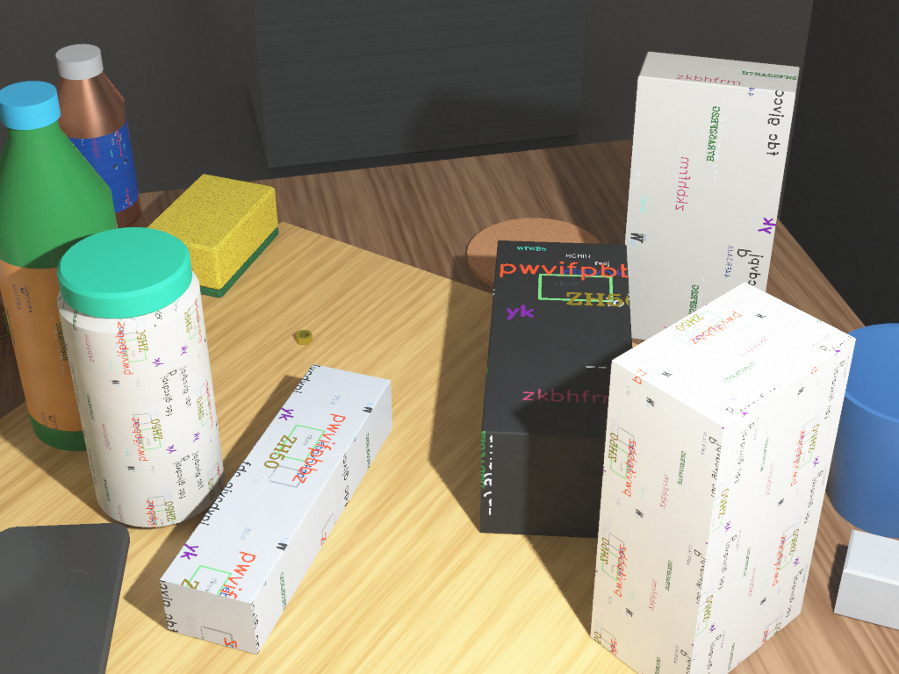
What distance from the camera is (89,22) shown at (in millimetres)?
2940

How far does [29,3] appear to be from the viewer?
3.027 m

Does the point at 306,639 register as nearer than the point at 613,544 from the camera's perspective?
No

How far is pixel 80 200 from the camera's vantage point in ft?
2.399

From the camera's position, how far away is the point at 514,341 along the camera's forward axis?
0.774m

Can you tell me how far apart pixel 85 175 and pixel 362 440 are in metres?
0.206

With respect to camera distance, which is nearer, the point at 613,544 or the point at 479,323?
the point at 613,544

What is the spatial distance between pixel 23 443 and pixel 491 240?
0.354m

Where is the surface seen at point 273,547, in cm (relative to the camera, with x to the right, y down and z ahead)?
(-8.7, 10.4, 69.1)

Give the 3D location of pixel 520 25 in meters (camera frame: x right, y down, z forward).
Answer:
(0.119, -0.527, 2.359)

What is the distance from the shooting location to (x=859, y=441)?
717 mm

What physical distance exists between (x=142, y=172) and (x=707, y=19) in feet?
4.110

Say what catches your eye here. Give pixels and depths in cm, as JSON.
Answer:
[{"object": "sponge", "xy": [221, 228], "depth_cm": 93.5}]

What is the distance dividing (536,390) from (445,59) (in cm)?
170.3

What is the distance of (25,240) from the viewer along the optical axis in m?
0.726

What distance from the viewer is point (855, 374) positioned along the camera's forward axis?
2.511ft

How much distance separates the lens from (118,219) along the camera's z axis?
1008 millimetres

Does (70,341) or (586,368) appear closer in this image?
(70,341)
